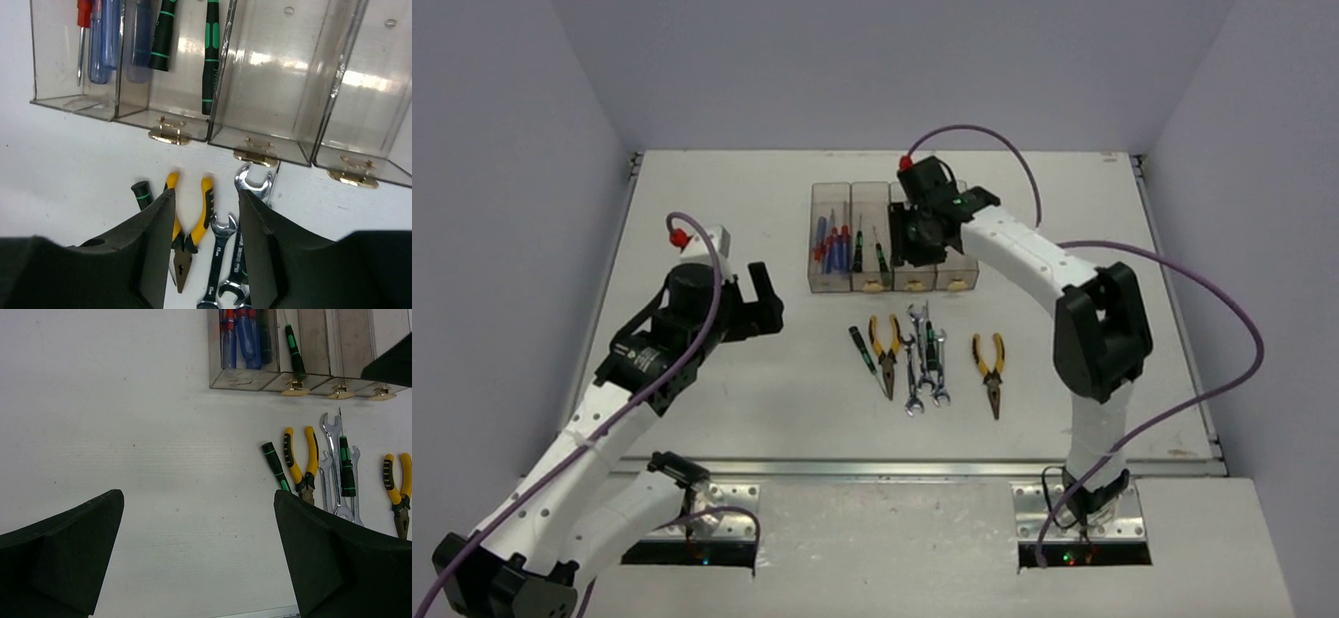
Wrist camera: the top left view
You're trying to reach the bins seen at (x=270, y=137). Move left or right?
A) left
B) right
B

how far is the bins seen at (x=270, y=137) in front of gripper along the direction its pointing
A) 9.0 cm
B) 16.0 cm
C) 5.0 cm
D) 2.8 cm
A

